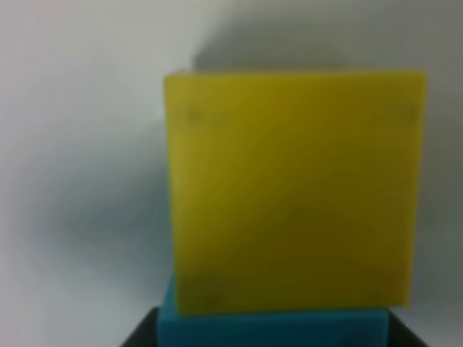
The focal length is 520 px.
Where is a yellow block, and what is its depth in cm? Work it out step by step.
Position in the image: (294, 166)
Endpoints: (294, 73), (297, 309)
Size in pixels = sqrt((297 - 294)^2 + (309 - 73)^2) = 236 px
Actual size: about 4.5 cm
Distance = focal length * actual size / size in pixels = 520 * 4.5 / 236 = 9.9 cm
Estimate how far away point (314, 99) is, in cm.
9.2
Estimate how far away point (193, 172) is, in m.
0.095
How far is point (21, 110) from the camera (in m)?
0.134
